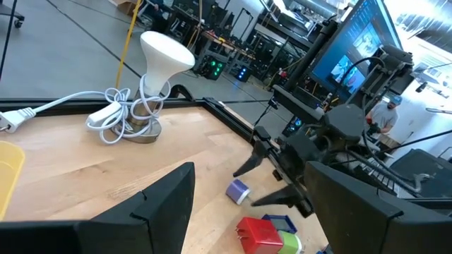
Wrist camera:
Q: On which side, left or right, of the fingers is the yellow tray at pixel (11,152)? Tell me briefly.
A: Should be left.
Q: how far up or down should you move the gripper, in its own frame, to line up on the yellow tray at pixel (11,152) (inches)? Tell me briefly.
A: Move 1.0 in down.
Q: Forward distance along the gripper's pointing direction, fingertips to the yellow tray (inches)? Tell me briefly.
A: Close to 2.8 in.
